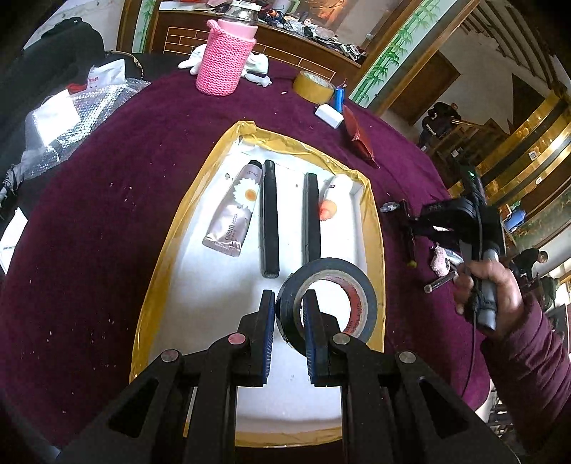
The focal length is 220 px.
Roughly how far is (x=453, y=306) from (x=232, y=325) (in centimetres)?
40.4

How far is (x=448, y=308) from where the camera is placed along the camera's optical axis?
31.1cm

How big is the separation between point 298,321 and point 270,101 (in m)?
0.410

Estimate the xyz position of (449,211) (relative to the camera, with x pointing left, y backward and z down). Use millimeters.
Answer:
(-197, -211, -37)

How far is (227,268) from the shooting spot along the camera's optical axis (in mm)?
186

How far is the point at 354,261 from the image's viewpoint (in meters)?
0.240

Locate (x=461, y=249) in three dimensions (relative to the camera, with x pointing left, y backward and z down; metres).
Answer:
(-0.222, -0.213, 0.009)

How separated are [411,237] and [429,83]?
5.025 m

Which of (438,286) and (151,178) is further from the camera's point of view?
(438,286)

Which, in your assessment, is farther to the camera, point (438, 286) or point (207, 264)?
point (438, 286)

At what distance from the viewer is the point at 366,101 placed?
3.780 feet

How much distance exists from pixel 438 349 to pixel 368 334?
0.872 feet

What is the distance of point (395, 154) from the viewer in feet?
1.680

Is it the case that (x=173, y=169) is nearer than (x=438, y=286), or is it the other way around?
(x=173, y=169)

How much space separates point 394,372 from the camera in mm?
62

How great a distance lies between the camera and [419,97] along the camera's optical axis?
3238 millimetres

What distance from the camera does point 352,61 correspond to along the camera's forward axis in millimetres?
825

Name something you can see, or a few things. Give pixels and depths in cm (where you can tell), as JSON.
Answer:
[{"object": "black tape roll", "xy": [359, 286], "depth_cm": 12.6}, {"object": "cream tube", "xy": [235, 211], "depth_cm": 20.5}, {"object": "pink knitted bottle", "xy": [225, 57]}]
